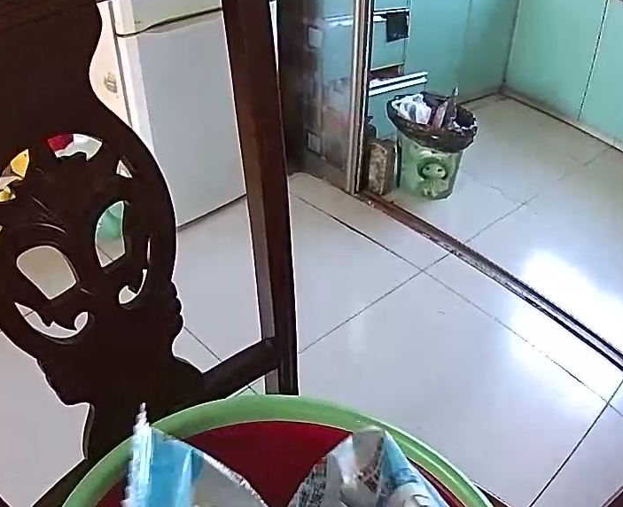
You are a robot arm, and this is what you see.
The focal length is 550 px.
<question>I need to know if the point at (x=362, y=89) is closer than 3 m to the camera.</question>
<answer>yes</answer>
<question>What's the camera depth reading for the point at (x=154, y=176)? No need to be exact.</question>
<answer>roughly 0.41 m</answer>
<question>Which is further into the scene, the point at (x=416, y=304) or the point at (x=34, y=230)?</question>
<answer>the point at (x=416, y=304)</answer>
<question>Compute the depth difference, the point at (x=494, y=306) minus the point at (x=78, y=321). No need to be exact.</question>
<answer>roughly 0.97 m</answer>
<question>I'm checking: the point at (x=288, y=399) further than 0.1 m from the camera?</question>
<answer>yes</answer>
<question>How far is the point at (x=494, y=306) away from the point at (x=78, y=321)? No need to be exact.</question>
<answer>roughly 1.17 m</answer>
